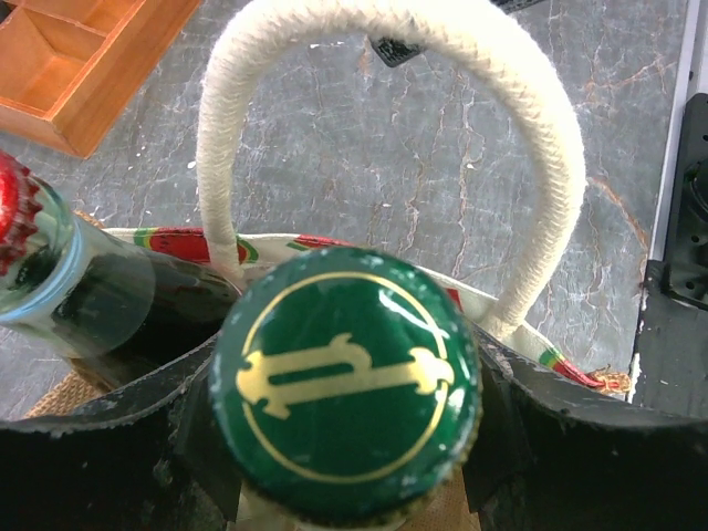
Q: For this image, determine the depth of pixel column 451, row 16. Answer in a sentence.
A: Pixel column 451, row 16 sits 0.069 meters from the camera.
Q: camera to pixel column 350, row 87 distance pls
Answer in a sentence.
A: In camera coordinates, pixel column 350, row 87 has a depth of 0.382 meters.
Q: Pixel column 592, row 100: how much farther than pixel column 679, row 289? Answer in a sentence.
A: Seen from the camera, pixel column 592, row 100 lies further off than pixel column 679, row 289 by about 0.072 meters.
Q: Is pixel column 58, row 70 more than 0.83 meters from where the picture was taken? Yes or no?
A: no
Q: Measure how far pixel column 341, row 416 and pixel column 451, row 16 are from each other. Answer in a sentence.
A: The distance separating pixel column 341, row 416 and pixel column 451, row 16 is roughly 0.069 meters.
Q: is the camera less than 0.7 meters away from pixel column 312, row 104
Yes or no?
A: yes
